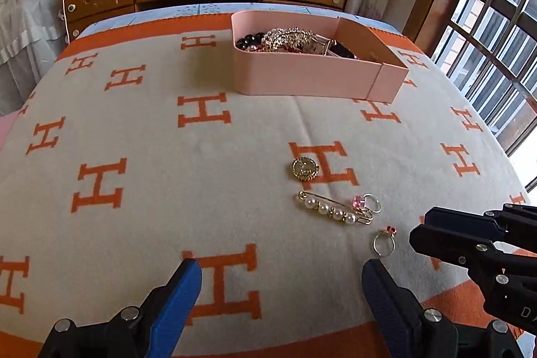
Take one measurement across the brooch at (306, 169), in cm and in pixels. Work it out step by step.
Physical size ≈ 2.0 cm
Opposite edges: (292, 165), (318, 173)
Size in the image = √((318 - 292)² + (173 - 165)²) = 27 px
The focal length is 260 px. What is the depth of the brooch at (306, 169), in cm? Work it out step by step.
Depth = focal length × physical size / size in the image = 260 × 2.0 / 27 = 19.3 cm
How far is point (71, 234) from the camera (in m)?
0.13
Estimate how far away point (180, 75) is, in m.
0.23
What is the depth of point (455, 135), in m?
0.25
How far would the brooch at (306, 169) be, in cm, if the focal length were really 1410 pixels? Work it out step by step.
Depth = focal length × physical size / size in the image = 1410 × 2.0 / 27 = 104.4 cm
